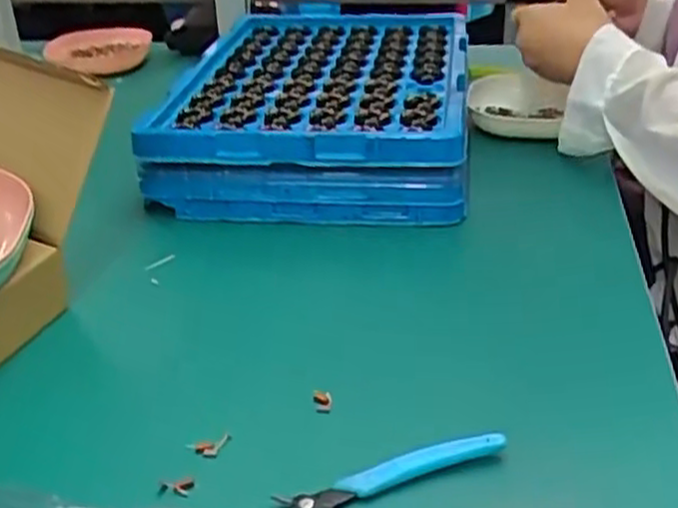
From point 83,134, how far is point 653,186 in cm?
44.0

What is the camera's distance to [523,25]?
0.660 meters

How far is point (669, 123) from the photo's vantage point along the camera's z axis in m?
0.597

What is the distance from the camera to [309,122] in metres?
0.667

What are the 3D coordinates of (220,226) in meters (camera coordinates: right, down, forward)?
(-0.099, -0.023, 0.651)

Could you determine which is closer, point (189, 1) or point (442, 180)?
point (442, 180)

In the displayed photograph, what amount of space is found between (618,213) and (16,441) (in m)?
0.546

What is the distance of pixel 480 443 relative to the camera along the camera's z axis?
0.404 metres

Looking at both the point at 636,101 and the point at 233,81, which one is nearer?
the point at 636,101

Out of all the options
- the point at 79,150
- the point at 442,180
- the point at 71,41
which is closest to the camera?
the point at 79,150

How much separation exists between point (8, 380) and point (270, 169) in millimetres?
253

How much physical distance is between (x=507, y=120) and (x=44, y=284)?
1.482 ft

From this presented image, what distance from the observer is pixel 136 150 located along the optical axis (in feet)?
2.151

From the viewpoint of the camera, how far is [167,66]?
1079 mm

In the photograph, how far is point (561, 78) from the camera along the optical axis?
775mm

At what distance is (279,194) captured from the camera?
25.20 inches

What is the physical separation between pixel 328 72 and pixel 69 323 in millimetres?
371

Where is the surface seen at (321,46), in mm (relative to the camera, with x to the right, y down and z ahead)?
(-20, -230, 860)

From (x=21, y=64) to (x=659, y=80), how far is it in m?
0.471

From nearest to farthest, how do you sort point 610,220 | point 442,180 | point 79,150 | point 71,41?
point 79,150
point 442,180
point 610,220
point 71,41

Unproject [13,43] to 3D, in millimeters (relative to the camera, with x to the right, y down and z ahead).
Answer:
(-458, -297, 1091)

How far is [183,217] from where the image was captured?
660mm

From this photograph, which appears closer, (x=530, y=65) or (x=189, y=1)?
(x=530, y=65)
